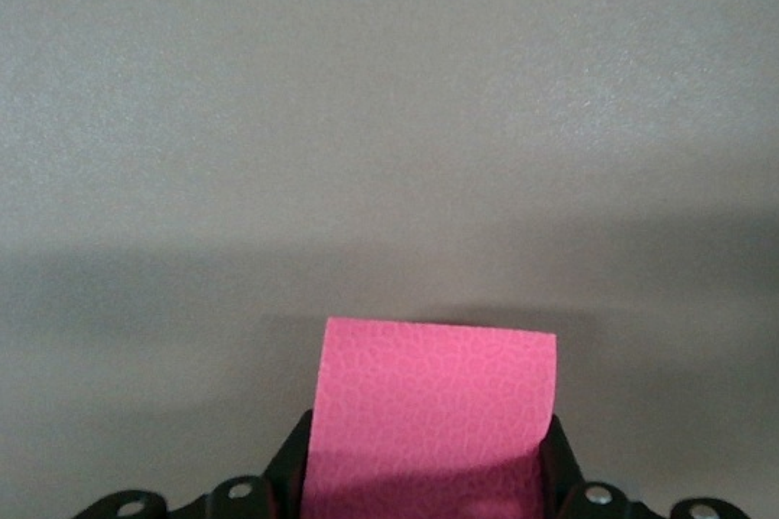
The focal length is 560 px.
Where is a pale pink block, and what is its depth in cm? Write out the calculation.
Position in the image: (422, 495)
Endpoints: (310, 448), (539, 466)
Size in pixels = sqrt((539 - 310)^2 + (466 - 448)^2) = 230 px
Real size ≈ 5.3 cm
Depth = focal length * real size / size in pixels = 560 * 5.3 / 230 = 12.9 cm
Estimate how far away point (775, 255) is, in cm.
19.7
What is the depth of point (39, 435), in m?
0.191
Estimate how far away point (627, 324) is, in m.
0.196
